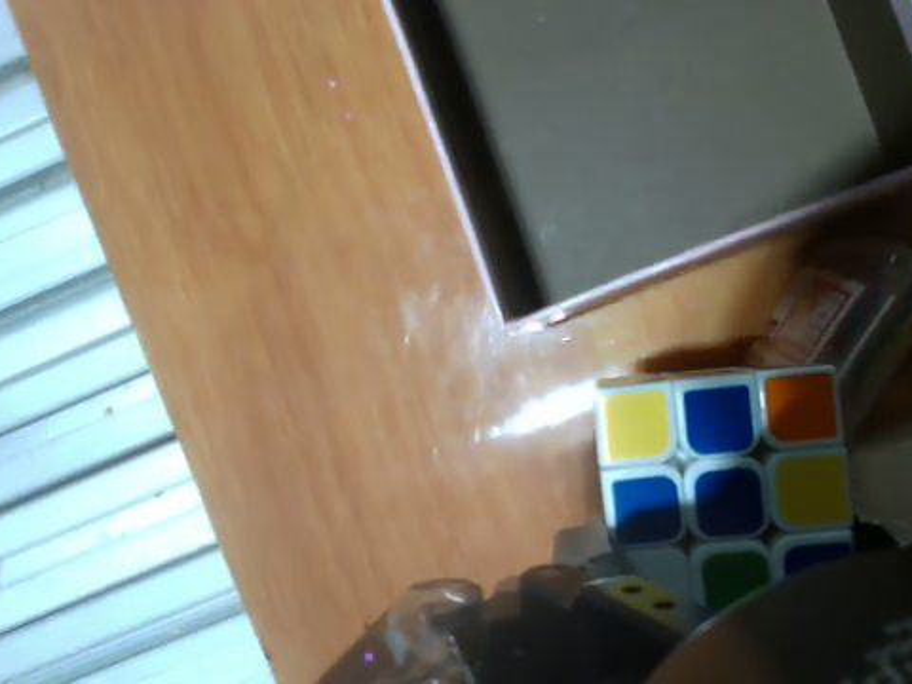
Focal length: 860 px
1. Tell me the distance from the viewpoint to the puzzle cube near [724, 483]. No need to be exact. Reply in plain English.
0.16 m from the camera.
